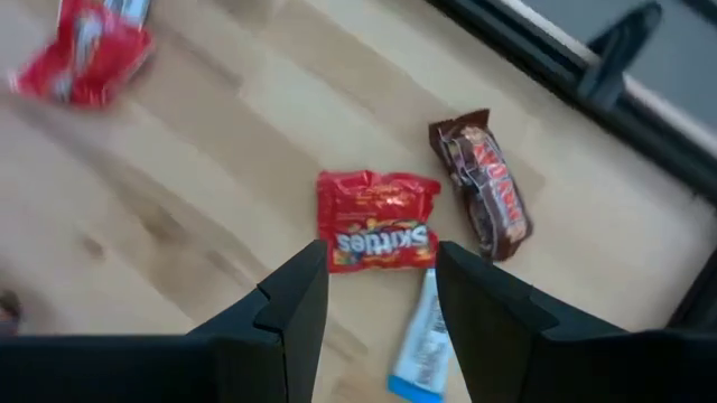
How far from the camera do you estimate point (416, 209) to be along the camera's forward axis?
231 millimetres

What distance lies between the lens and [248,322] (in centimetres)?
6.2

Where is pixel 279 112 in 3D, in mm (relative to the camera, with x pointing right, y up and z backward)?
(-53, 60, -251)

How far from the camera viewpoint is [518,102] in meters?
0.252

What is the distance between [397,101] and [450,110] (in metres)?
0.038

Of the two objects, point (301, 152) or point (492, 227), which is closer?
point (492, 227)

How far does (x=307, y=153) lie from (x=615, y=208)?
8.33 inches

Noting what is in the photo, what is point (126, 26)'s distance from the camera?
24.3 cm

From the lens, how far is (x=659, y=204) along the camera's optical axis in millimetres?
245

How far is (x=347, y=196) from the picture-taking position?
236 mm

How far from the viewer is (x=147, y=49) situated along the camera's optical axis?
24.8 centimetres

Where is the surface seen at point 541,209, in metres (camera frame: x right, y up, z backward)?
(0.124, -0.007, -0.245)

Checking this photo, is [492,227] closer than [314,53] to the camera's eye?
Yes

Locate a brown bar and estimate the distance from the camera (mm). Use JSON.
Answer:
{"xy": [484, 198], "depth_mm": 226}

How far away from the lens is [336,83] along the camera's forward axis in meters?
0.253

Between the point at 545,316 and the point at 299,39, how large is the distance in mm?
246

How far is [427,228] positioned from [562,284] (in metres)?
0.100
